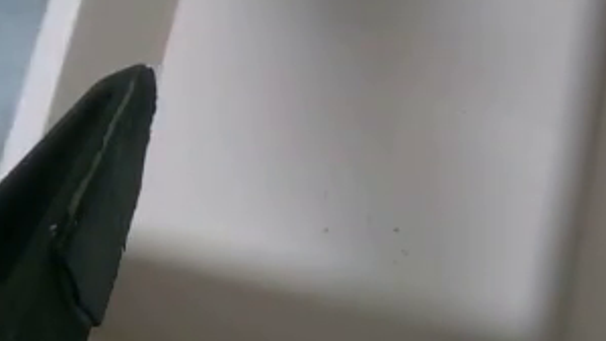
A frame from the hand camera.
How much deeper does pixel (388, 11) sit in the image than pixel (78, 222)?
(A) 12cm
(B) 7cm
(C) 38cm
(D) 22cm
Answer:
(C)
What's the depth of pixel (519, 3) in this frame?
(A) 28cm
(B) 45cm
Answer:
(B)
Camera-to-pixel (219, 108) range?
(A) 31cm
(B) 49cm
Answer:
(B)
